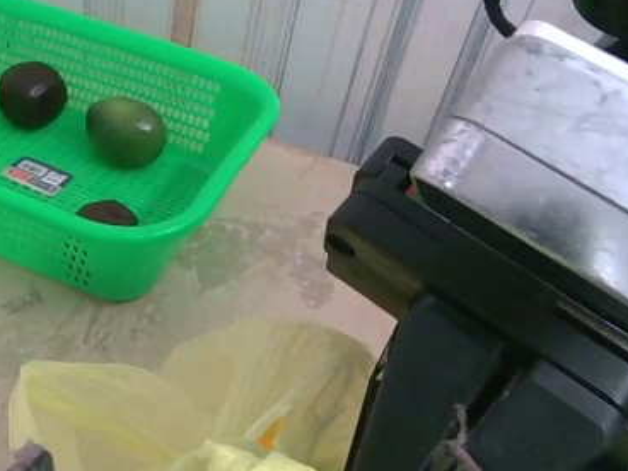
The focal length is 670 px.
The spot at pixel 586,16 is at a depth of 17.3 centimeters.
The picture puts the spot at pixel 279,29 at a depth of 69.8 centimeters.
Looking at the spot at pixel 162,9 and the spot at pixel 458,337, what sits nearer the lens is the spot at pixel 458,337.
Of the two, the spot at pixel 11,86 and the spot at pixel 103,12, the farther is the spot at pixel 103,12.
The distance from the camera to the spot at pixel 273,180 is 64.5 centimeters.
